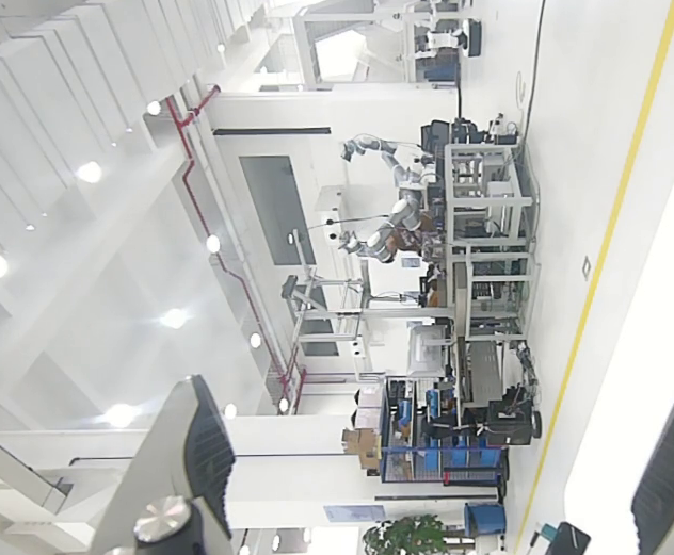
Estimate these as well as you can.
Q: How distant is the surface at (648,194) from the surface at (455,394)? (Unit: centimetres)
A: 292.8
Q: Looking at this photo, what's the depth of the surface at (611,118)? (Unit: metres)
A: 2.323
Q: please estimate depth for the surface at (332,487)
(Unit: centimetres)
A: 553.8
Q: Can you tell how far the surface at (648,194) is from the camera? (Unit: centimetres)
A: 188.8
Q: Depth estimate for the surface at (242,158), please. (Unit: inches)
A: 292.8
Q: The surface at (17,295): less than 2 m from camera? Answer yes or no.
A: no
